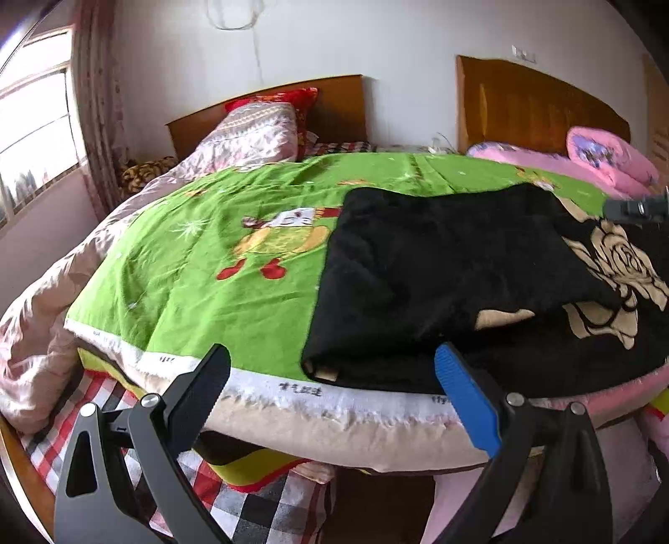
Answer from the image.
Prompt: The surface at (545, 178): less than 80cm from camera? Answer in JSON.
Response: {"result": true}

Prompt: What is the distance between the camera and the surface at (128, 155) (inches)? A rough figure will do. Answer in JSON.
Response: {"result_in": 58}

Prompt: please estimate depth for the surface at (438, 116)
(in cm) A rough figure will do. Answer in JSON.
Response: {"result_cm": 131}

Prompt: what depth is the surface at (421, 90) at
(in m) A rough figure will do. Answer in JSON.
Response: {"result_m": 1.22}

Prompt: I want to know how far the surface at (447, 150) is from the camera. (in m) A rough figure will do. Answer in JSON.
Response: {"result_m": 1.29}

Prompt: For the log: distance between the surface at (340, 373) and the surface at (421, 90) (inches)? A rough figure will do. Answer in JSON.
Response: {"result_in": 67}

